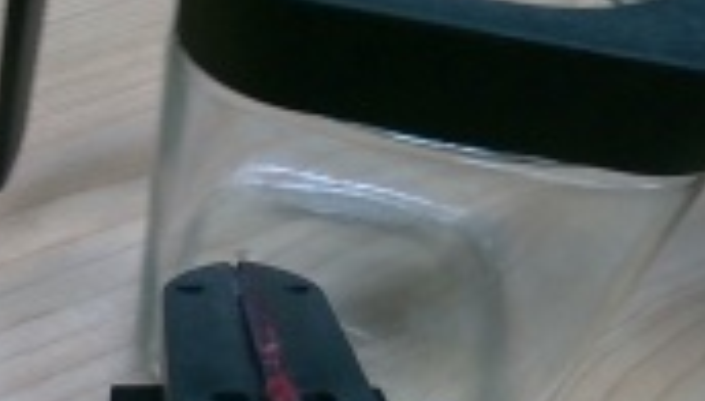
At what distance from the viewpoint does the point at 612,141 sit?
10.7 centimetres

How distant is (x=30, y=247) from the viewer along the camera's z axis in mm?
173

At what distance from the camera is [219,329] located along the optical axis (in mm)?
93

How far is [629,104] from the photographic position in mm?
104

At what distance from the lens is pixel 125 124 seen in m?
0.21

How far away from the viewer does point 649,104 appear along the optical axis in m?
0.10

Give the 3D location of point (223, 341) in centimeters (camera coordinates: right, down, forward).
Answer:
(-1.3, 1.5, 9.1)

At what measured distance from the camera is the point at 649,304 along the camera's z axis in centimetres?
20.5

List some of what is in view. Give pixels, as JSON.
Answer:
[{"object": "jar", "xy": [424, 186]}, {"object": "glass", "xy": [461, 247]}]

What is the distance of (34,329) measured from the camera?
0.515 feet

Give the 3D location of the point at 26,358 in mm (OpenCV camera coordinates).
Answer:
(-58, 28, 151)
